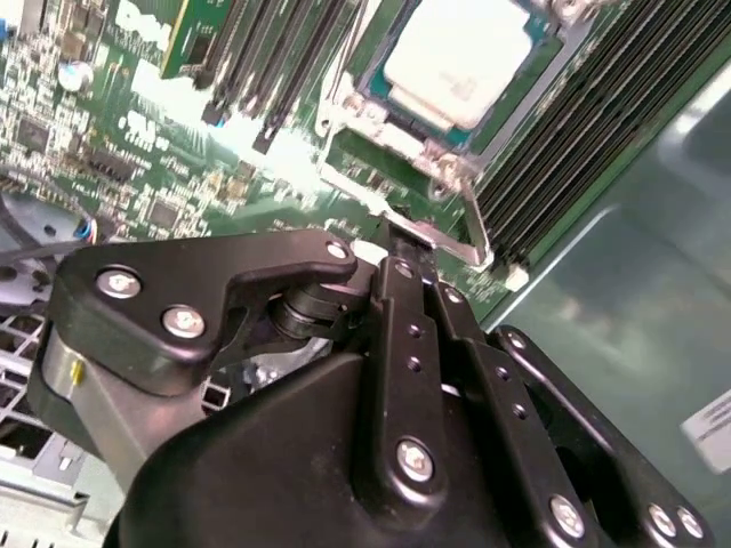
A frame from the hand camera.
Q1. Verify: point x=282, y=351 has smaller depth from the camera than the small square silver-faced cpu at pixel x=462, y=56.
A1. yes

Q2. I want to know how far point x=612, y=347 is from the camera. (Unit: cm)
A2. about 16.3 centimetres

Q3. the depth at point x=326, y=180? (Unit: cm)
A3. about 19.6 centimetres

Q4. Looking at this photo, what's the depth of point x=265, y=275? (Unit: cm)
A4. about 9.3 centimetres

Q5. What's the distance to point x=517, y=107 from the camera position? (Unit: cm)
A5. about 17.8 centimetres

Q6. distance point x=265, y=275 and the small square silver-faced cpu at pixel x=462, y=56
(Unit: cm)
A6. about 11.9 centimetres

